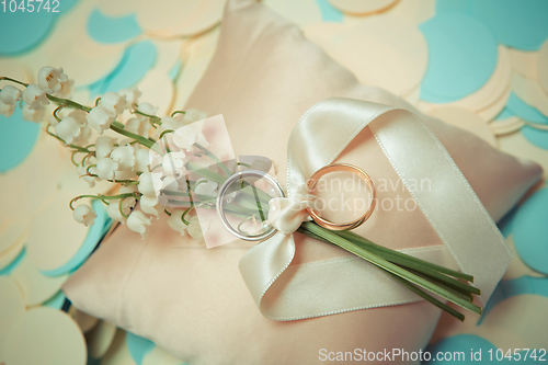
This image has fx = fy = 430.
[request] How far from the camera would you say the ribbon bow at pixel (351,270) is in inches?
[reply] 5.2 inches
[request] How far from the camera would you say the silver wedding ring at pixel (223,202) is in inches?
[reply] 5.1 inches
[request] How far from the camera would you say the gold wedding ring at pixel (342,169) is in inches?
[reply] 5.2 inches
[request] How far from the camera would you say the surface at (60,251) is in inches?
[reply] 7.0 inches
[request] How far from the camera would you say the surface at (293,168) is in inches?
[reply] 5.3 inches
